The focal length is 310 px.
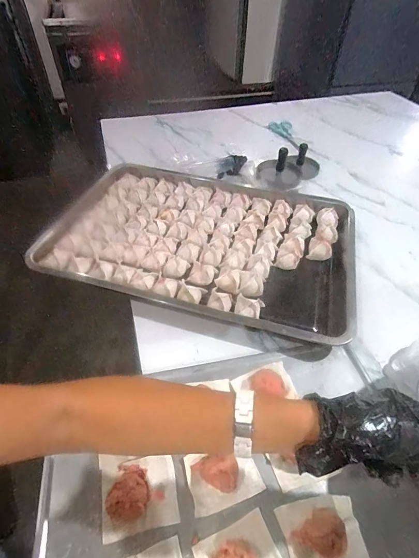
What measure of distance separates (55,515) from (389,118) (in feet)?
4.643

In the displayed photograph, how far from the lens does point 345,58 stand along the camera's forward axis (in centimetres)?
188.0

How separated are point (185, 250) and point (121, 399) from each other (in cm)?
39.1

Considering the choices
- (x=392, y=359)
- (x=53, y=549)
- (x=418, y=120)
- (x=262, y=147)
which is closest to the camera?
(x=53, y=549)

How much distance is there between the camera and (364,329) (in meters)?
0.527

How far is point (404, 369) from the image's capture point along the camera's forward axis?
0.466 meters

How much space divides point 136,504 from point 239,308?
29.6cm

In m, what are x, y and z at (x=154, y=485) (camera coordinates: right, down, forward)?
(-0.065, 0.247, 0.375)

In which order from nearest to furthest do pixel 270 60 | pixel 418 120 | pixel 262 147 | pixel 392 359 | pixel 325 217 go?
pixel 392 359, pixel 325 217, pixel 262 147, pixel 418 120, pixel 270 60

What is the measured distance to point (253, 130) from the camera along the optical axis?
1.050m

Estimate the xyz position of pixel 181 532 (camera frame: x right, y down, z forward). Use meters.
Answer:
(-0.031, 0.281, 0.348)

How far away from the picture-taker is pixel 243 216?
27.43 inches

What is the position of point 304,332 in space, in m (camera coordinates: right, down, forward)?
(0.144, 0.082, 0.475)

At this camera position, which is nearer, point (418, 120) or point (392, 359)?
point (392, 359)

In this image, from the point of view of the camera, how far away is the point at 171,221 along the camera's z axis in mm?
667

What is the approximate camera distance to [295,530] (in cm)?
34.5

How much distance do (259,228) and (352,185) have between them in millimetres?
338

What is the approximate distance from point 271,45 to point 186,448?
2652 mm

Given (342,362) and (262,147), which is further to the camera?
(262,147)

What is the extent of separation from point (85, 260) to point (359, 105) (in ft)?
3.790

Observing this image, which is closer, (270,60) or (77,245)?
(77,245)

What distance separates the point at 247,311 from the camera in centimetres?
51.7

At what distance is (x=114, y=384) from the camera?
0.878 feet
